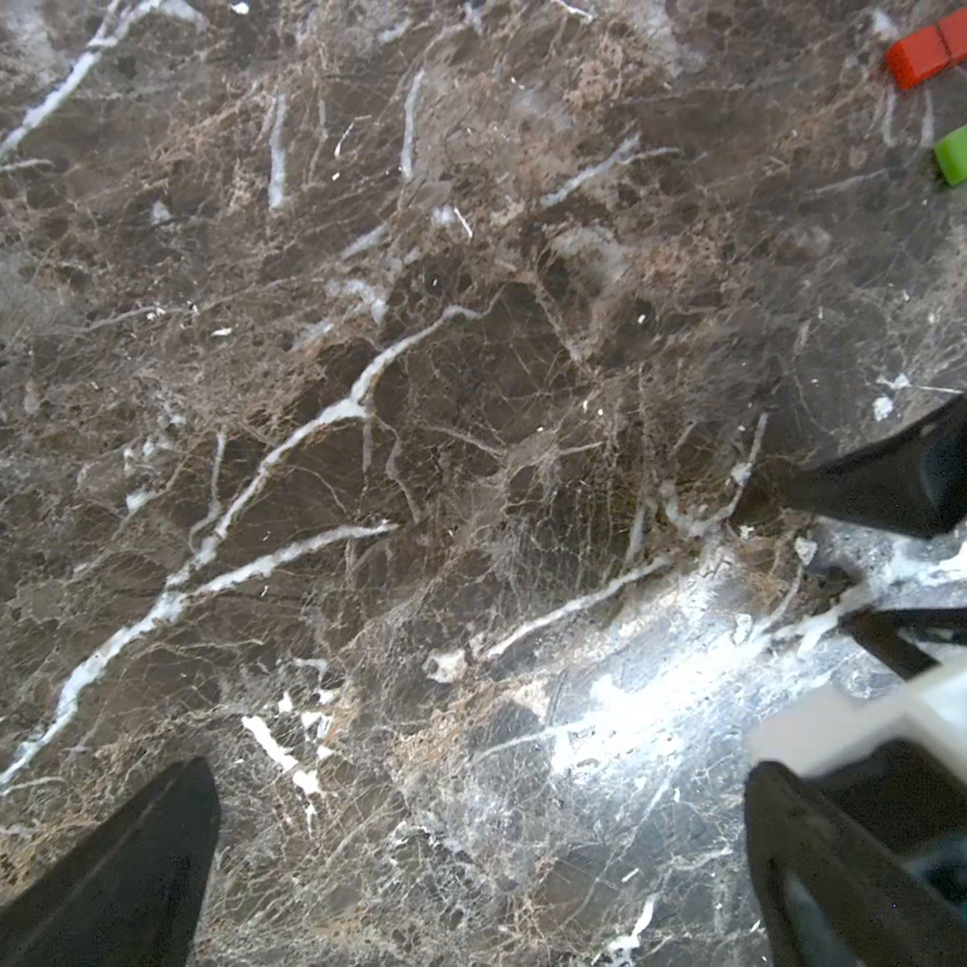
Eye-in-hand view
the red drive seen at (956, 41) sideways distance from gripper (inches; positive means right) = 7.6
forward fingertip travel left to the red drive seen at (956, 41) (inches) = 8.1
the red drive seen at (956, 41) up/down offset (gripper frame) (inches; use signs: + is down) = -5.5
